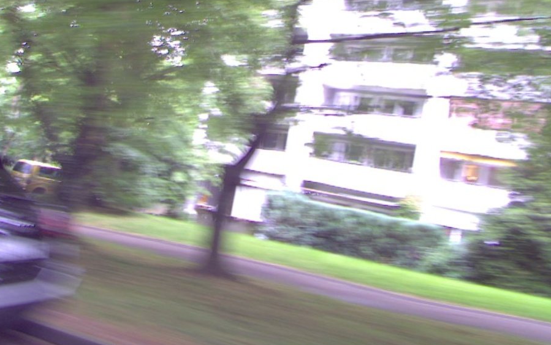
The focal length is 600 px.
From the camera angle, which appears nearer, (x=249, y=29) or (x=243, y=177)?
(x=249, y=29)

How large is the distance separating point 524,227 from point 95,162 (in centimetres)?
1356

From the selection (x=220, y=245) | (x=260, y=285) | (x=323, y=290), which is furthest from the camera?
(x=323, y=290)

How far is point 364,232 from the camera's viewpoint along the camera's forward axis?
22.8 meters

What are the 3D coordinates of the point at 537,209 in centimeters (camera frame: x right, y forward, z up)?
(752, 1893, -102)

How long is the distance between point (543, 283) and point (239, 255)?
418 inches

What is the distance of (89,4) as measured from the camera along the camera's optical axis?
7.01 metres

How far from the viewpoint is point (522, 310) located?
1178 cm

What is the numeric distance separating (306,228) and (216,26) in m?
16.4

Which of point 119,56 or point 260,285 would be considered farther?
point 260,285

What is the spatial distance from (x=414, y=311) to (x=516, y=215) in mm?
9971

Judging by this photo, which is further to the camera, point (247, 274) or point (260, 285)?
point (247, 274)

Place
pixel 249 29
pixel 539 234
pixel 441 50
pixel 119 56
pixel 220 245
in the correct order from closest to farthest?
pixel 119 56 < pixel 249 29 < pixel 441 50 < pixel 220 245 < pixel 539 234

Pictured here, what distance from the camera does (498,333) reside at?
929cm

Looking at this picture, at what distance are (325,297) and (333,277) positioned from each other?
2.93 metres

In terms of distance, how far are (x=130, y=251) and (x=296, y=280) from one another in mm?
3166

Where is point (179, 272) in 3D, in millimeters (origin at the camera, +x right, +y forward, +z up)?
(-1453, 8922, -1432)

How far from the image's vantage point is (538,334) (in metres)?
9.74

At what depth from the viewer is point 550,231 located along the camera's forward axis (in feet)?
65.1

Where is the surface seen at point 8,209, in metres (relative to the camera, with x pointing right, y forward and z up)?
(-1.81, 3.90, -0.24)

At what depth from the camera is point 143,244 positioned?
43.3ft

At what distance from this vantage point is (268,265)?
1301 cm

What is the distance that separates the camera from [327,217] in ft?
78.1
